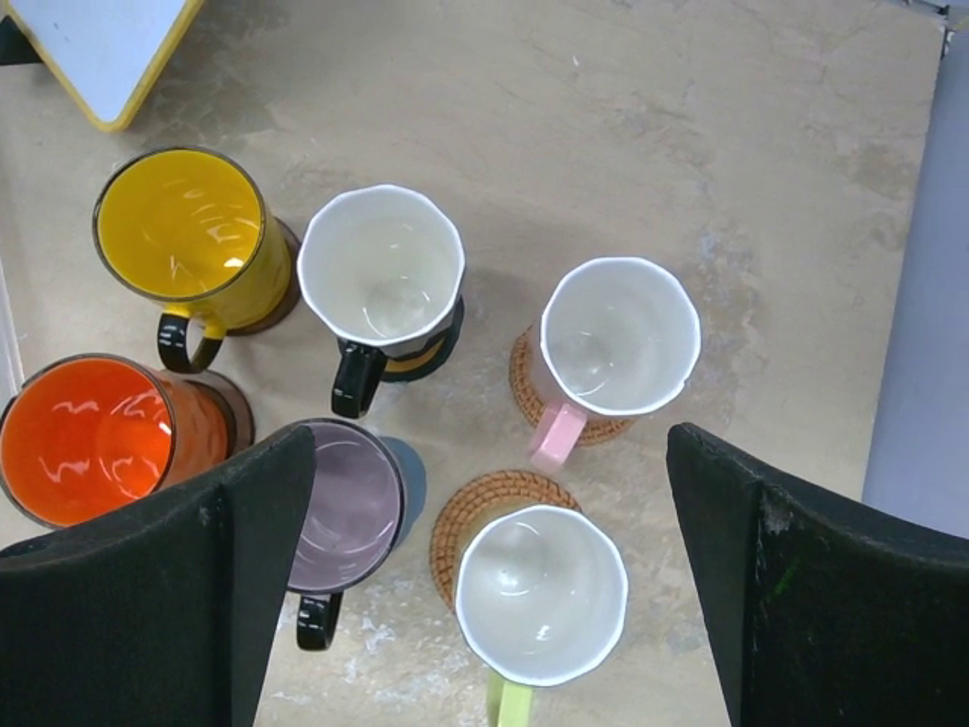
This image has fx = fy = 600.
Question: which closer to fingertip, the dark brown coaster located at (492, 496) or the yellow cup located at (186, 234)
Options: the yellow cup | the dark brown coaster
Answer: the dark brown coaster

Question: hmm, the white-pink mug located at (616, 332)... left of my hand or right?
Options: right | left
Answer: right

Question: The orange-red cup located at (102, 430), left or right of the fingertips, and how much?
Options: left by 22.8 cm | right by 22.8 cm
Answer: left by 22.8 cm

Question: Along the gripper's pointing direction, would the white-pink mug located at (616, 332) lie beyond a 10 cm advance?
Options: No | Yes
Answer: Yes

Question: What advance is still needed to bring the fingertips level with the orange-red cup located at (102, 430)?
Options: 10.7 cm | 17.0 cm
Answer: 10.7 cm

